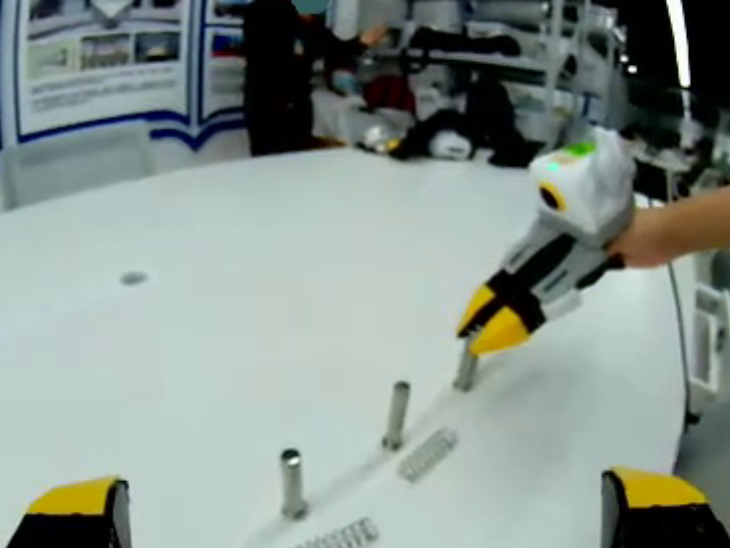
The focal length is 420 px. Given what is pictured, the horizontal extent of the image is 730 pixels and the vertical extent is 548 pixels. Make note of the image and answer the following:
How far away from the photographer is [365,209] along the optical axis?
80.6cm

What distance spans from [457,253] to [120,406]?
19.96 inches

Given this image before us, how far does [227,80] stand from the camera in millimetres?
2155

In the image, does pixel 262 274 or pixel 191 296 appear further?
pixel 262 274

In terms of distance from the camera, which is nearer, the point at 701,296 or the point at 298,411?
the point at 298,411

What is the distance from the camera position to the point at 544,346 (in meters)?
0.423

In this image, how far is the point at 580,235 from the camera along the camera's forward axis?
0.297 meters

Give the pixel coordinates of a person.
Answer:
(288, 56)

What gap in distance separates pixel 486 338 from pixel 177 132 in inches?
88.67

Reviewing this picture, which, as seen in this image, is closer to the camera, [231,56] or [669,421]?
[669,421]

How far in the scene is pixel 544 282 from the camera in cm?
30.9

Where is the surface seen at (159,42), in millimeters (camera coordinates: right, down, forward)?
(-1059, -1212, 1765)

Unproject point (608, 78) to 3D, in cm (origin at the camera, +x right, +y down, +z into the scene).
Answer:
(207.5, -167.7, 288.4)

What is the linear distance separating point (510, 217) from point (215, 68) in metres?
1.970

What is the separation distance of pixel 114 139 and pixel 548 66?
205.9cm

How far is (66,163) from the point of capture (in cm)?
82.6

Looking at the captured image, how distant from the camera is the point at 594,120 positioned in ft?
9.937

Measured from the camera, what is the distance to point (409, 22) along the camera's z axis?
2.657m
